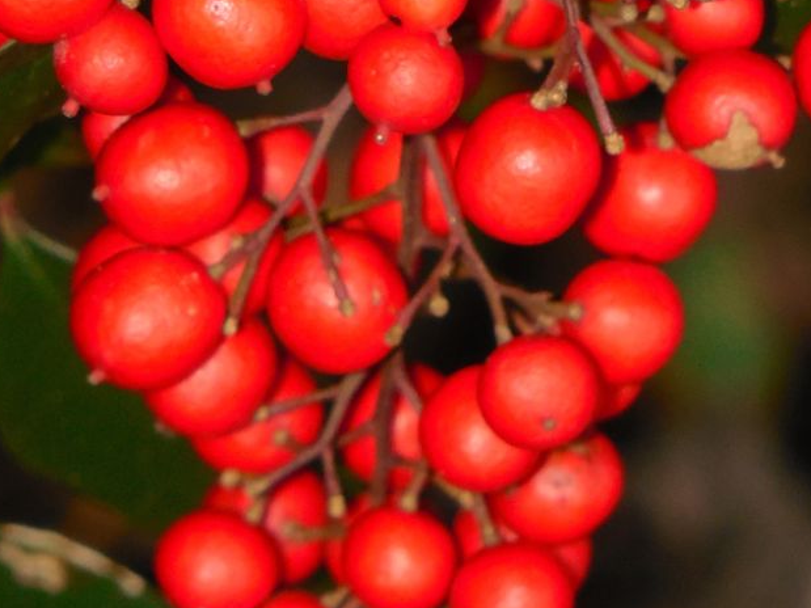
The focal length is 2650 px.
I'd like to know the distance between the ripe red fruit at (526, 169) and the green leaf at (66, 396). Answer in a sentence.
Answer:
Measured point to point, the ripe red fruit at (526, 169) and the green leaf at (66, 396) are 44 millimeters apart.
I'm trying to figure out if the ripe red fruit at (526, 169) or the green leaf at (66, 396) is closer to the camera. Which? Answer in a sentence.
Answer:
From the camera's viewpoint, the closer of the ripe red fruit at (526, 169) and the green leaf at (66, 396) is the ripe red fruit.
